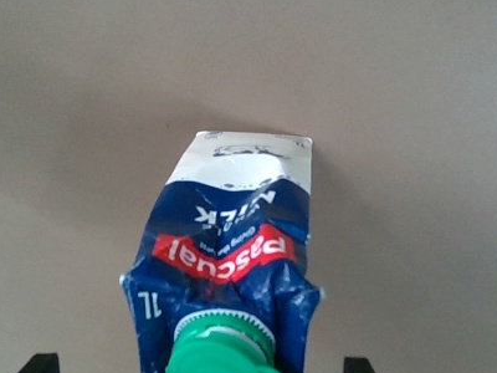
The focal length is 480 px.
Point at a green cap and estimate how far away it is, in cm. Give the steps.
Pixel: (219, 371)
Edge pixels: (168, 366), (271, 366)
Span in pixels = 271 − 168 = 103 px
True span ≈ 3.0 cm
Depth = focal length × true span / span in pixels = 480 × 3.0 / 103 = 14.0 cm
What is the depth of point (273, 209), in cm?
17.8
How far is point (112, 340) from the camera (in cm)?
37.7
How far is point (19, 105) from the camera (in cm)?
31.5
